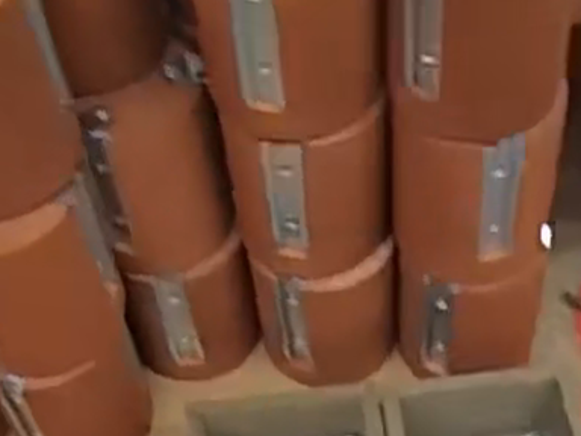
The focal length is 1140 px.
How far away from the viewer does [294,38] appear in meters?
0.46

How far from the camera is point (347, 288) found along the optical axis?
0.60m

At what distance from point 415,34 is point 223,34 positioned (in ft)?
0.26

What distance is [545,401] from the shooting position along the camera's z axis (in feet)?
1.91

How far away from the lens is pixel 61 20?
1.600ft

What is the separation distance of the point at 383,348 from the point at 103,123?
22.5cm

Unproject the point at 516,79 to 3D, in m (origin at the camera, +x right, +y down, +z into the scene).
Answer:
(0.092, -0.056, 0.466)

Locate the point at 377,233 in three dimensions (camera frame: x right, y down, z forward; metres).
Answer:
(0.044, 0.008, 0.579)

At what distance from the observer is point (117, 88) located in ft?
1.71

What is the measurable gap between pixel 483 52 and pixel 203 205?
0.17m

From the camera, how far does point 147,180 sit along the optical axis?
1.782ft

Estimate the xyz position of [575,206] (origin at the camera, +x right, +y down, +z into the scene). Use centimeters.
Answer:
(17.7, -0.7, 70.7)

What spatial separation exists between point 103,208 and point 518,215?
0.653ft

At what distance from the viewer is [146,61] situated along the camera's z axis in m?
0.54

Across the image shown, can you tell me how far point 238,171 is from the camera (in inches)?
21.54

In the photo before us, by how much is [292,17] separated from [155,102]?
9.8cm

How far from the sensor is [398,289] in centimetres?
61.7
